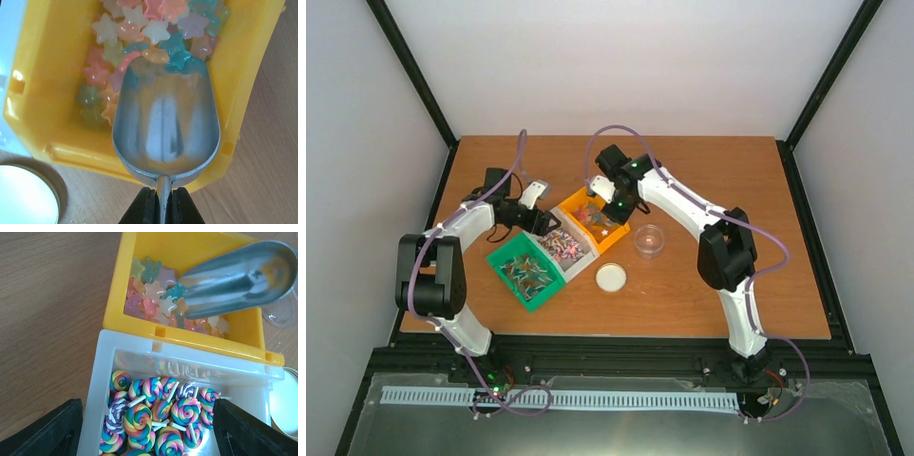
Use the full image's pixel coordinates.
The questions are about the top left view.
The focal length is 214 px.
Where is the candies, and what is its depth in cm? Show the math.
Location: (151, 26)
Opposite edges: (144, 35), (167, 26)
Size in pixels = √((167 − 144)² + (35 − 26)²) = 25 px
True size ≈ 1.8 cm
Distance = focal length × true size / size in pixels = 214 × 1.8 / 25 = 15.4 cm
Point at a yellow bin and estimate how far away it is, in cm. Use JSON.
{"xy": [32, 74], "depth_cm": 10.3}
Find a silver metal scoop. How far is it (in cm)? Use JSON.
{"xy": [166, 124], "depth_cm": 12.0}
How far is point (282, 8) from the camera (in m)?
0.11
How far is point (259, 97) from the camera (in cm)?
19.6
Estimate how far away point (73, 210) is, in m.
0.20
